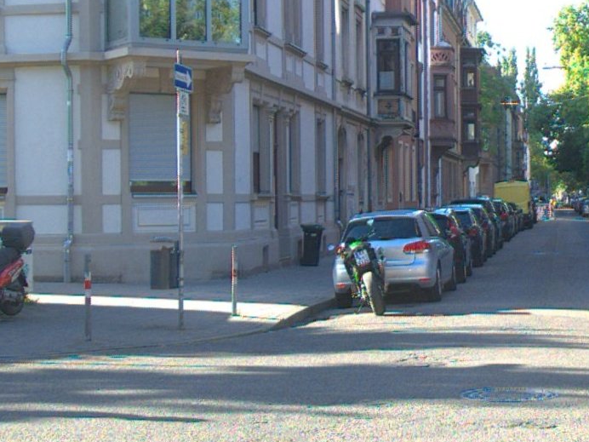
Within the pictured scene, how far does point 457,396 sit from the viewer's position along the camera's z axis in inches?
434

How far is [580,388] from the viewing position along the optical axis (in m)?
11.3

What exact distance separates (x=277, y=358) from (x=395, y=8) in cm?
3532

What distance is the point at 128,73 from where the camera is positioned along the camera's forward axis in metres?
24.9

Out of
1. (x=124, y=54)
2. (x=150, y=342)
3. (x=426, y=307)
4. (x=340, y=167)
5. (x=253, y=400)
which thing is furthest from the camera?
(x=340, y=167)

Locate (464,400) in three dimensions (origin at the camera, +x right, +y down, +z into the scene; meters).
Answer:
(1.35, 1.36, 10.87)

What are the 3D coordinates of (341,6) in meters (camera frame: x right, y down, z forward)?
(1.35, -5.88, 39.51)

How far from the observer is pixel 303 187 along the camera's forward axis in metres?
33.4

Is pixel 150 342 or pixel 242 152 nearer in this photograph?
pixel 150 342

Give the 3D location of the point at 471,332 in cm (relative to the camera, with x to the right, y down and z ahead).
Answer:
(222, 133, 1715)

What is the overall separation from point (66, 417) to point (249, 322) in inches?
347

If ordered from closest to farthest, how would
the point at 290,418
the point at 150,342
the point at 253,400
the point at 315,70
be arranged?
the point at 290,418, the point at 253,400, the point at 150,342, the point at 315,70

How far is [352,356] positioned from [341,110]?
78.2ft

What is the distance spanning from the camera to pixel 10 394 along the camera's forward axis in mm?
12277

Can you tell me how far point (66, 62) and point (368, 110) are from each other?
20787 millimetres

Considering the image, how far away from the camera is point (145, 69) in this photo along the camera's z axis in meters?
24.6

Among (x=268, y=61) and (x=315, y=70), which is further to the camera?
(x=315, y=70)

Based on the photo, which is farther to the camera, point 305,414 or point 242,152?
point 242,152

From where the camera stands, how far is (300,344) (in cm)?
1682

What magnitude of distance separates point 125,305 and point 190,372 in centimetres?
810

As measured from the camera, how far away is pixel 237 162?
88.3 feet

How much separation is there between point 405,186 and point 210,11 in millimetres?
30108

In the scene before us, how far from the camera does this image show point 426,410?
1036 centimetres
